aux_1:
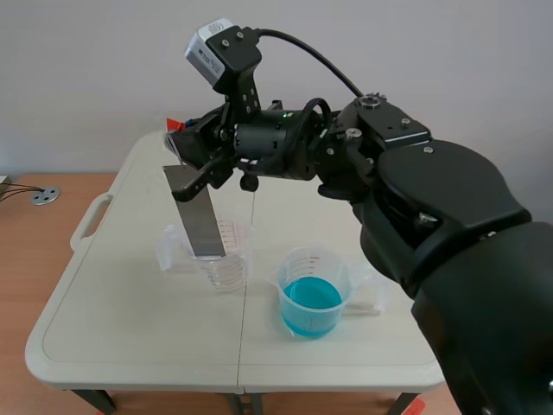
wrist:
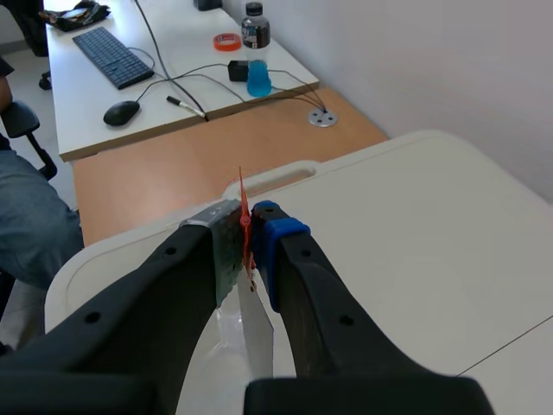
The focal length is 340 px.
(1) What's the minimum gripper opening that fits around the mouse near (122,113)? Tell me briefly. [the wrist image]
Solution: The breadth of the mouse near (122,113) is about 2.2 inches.
